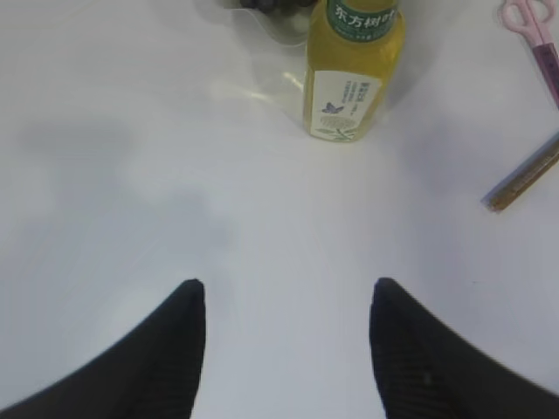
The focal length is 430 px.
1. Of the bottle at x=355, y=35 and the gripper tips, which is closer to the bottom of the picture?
The gripper tips
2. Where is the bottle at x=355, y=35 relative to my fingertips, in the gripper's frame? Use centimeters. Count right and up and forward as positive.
(3.9, 7.0, 15.6)
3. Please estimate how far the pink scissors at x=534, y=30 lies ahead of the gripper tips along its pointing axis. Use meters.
0.331
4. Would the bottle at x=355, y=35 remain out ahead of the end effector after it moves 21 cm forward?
No
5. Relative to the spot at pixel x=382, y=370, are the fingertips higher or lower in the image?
Higher
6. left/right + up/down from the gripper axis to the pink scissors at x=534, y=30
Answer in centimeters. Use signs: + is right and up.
(23.3, 7.2)
